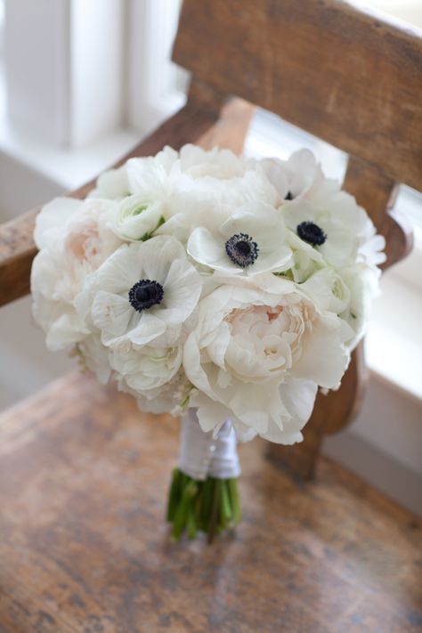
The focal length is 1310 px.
Query: narrower than 40 cm, the bouquet at (210, 300)? Write 1 for yes and 0 for no.
Result: 1
Query: Jaw opening for the white ribbon wrap?
Result: 5.3 cm
Query: which one closer to camera, the white ribbon wrap or the bouquet at (210, 300)?
Result: the bouquet
